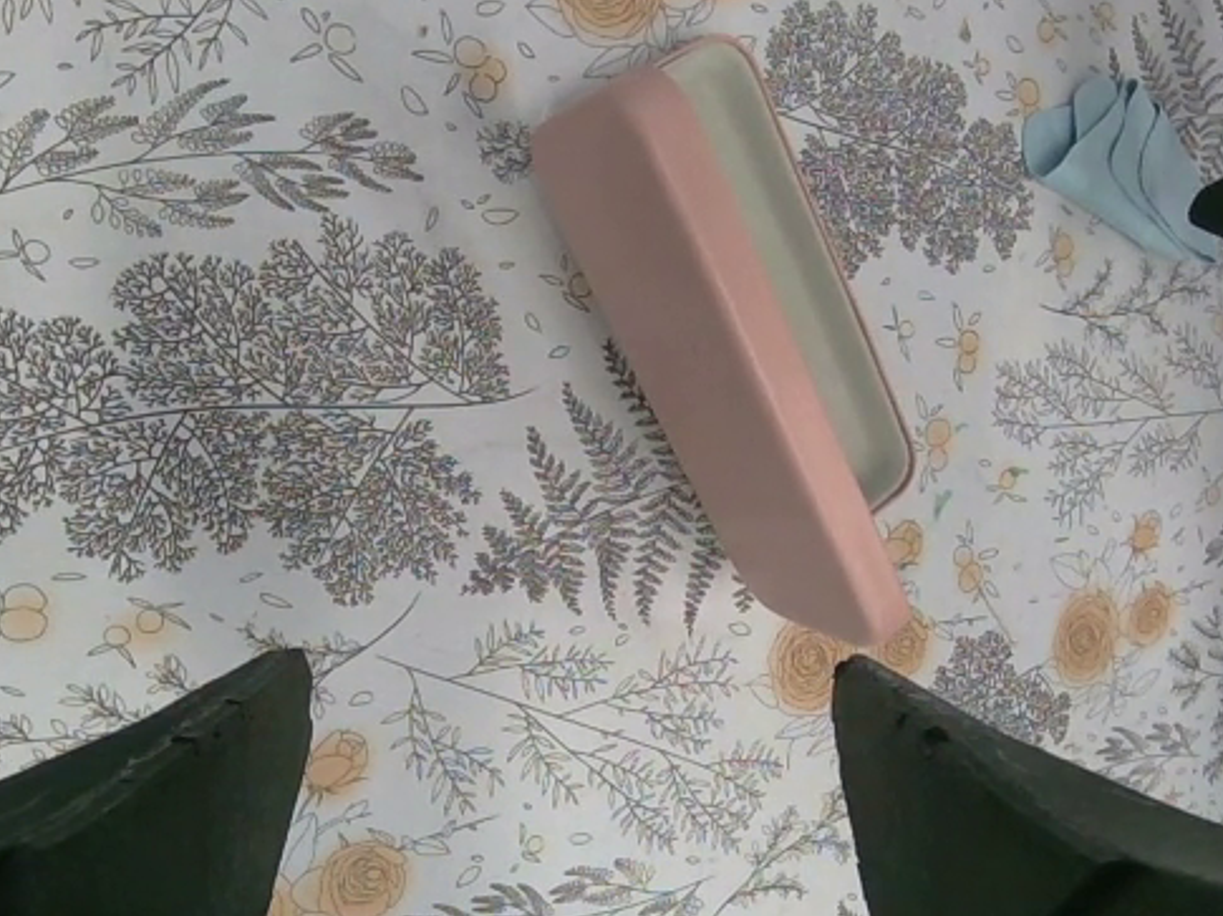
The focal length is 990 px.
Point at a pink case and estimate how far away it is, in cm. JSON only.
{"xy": [639, 190], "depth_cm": 23.0}
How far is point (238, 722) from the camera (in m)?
0.117
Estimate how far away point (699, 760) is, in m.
0.345
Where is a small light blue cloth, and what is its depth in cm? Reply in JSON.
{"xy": [1110, 152], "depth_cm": 38.9}
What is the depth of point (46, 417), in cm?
24.6
